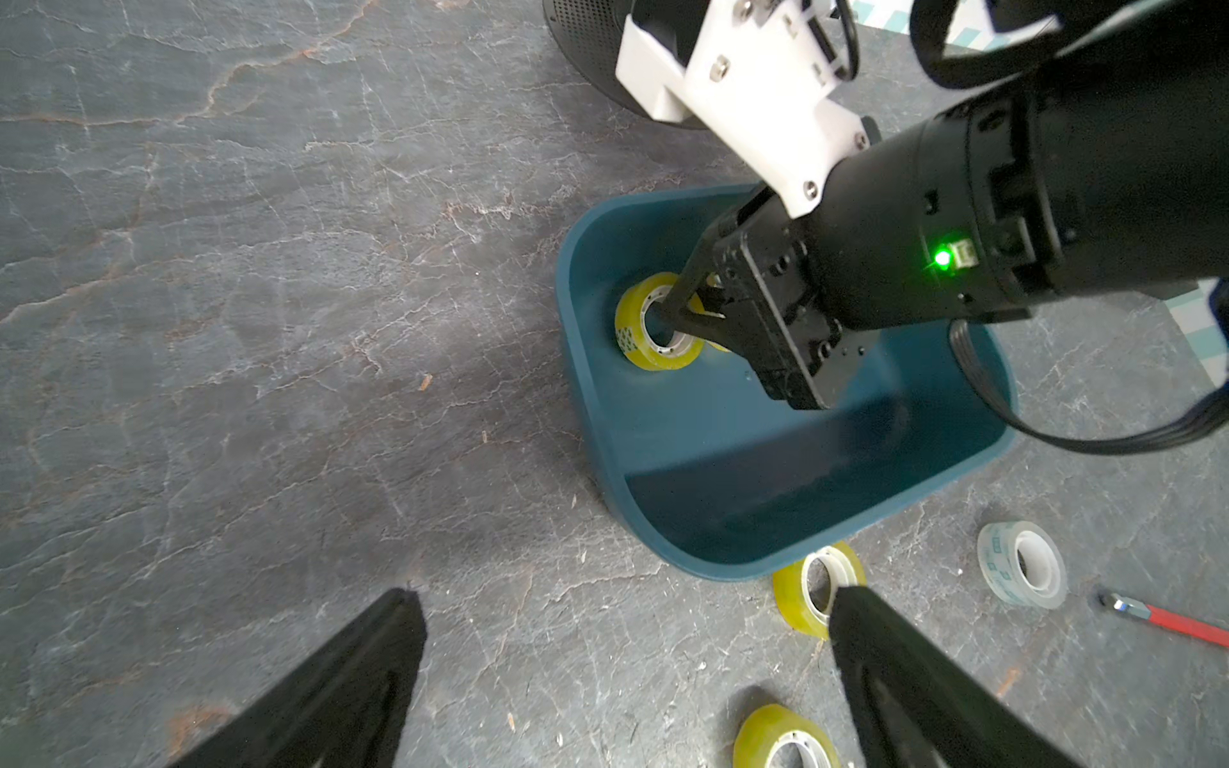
Claim one: the tape roll near (1018, 553) sits left of the yellow roll near (774, 729). Claim two: the tape roll near (1018, 553) sits right of the yellow roll near (774, 729). Which claim is true, the first claim or the second claim?

The second claim.

If you removed whichever of the tape roll near (1018, 553) or the yellow roll near (774, 729) is further right in the image, which would remain?

The yellow roll.

